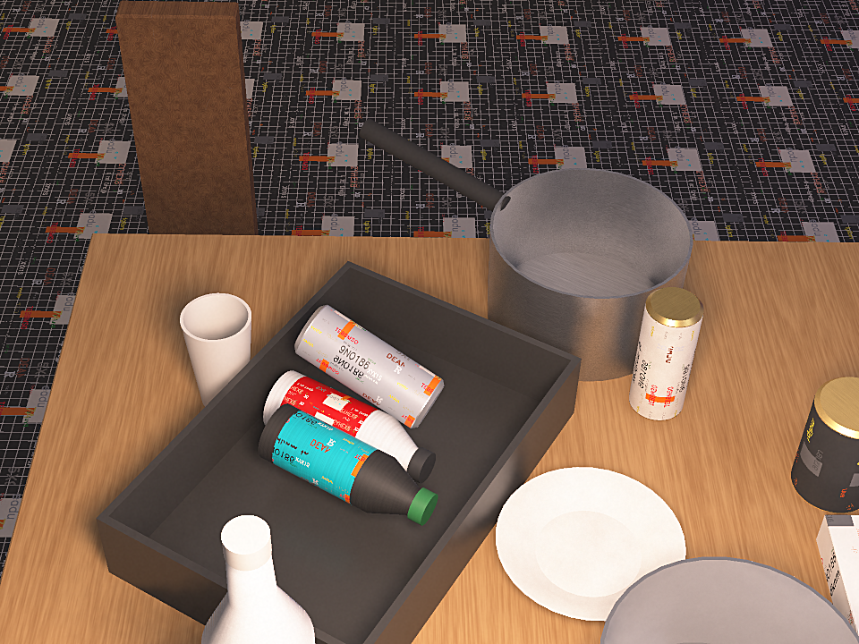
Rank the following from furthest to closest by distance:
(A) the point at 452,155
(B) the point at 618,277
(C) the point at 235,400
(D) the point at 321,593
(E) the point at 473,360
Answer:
(A) the point at 452,155 > (B) the point at 618,277 > (E) the point at 473,360 > (C) the point at 235,400 > (D) the point at 321,593

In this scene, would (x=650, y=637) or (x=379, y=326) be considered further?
(x=379, y=326)

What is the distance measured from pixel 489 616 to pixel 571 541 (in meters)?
0.108

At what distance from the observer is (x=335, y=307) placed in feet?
4.473

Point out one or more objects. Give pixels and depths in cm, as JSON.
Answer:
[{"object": "can", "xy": [369, 366], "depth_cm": 121.9}, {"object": "bottle", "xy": [343, 465], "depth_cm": 117.3}]

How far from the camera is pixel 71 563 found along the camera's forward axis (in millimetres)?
1186

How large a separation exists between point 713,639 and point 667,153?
1.966 m

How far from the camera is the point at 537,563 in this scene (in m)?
1.190

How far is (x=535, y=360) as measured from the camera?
1298mm

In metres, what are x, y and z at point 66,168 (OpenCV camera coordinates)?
(-0.768, -0.325, 2.889)

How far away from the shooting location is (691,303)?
124.5cm

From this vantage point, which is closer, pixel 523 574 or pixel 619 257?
pixel 523 574

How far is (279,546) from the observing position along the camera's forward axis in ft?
3.935

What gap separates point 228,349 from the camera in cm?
124.6

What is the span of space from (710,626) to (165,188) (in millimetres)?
1634

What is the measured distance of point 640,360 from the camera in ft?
4.207

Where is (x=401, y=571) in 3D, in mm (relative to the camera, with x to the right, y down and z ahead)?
(-24, 216, 1184)

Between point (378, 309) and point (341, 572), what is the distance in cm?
30.3
